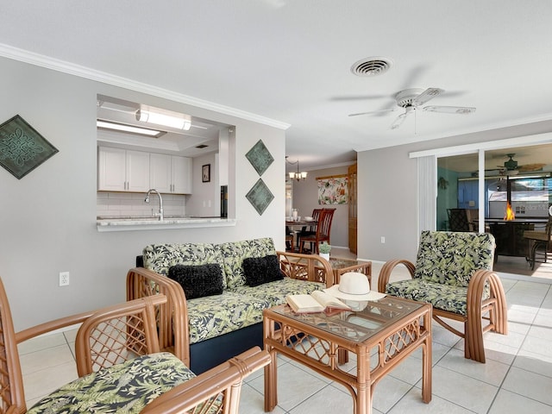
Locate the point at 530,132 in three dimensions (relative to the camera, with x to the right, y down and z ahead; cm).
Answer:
(365, -107, 414)

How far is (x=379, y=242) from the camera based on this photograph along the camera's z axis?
5703 millimetres

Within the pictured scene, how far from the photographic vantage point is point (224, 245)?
2650 mm

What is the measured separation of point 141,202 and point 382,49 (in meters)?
5.10

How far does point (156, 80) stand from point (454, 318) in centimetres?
334

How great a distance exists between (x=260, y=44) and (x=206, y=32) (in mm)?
420

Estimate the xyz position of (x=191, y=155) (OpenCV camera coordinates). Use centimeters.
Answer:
(-176, -107, 605)

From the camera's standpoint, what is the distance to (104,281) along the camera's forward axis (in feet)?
9.18

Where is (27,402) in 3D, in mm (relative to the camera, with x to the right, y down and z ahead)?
(-1359, 1067, 1581)

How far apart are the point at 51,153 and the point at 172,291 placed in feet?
6.16

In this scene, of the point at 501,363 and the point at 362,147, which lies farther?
the point at 362,147

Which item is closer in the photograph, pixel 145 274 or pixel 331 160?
pixel 145 274

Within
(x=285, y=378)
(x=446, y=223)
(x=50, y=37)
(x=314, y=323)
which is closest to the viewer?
(x=314, y=323)

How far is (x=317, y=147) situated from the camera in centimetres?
606

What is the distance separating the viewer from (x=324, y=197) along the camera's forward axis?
8367 millimetres

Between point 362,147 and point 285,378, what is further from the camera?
point 362,147

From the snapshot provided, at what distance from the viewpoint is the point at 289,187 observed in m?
9.35

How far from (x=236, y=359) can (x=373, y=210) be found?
5.40 m

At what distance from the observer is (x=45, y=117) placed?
2.49 metres

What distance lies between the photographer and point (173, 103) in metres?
3.25

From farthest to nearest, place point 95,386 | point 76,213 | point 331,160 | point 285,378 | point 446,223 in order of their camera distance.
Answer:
point 331,160
point 446,223
point 76,213
point 285,378
point 95,386

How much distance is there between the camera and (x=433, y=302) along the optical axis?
2189 millimetres

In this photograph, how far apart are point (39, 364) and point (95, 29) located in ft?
7.83
